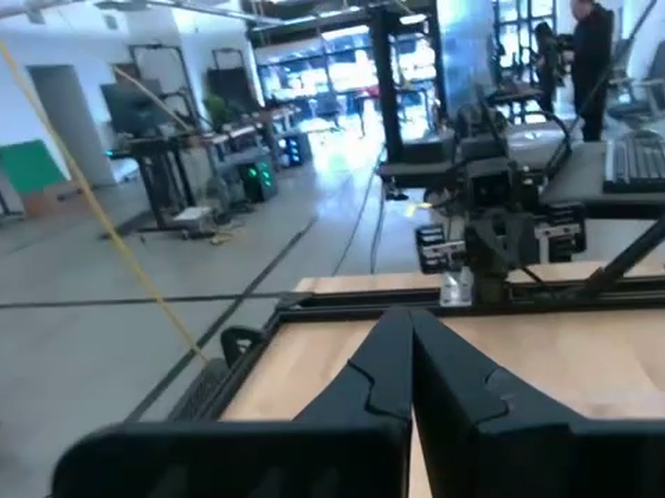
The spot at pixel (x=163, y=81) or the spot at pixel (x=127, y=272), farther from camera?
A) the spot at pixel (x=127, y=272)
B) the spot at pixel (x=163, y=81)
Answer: B) the spot at pixel (x=163, y=81)
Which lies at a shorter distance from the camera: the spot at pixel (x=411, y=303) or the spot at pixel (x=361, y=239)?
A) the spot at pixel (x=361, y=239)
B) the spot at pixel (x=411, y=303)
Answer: B) the spot at pixel (x=411, y=303)
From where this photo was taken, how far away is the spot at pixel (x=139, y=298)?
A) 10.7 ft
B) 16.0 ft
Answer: A) 10.7 ft
